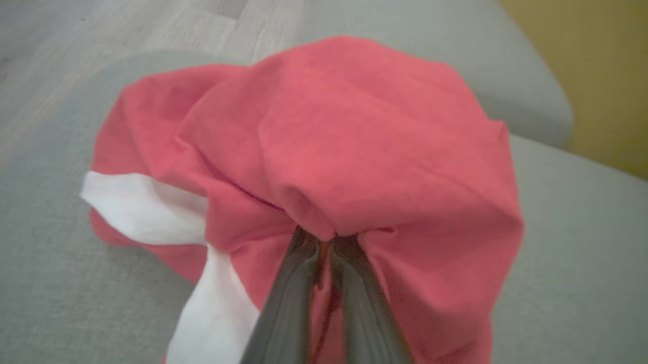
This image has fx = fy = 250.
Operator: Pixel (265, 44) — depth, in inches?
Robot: ~37.2 in
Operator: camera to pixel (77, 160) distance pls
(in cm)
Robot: ~16.8 cm
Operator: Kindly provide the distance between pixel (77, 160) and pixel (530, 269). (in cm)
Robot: ~37.0 cm
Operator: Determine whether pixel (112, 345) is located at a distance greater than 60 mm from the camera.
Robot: yes
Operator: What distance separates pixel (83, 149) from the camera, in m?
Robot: ~0.173 m
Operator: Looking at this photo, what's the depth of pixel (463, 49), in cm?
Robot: ~50.4 cm
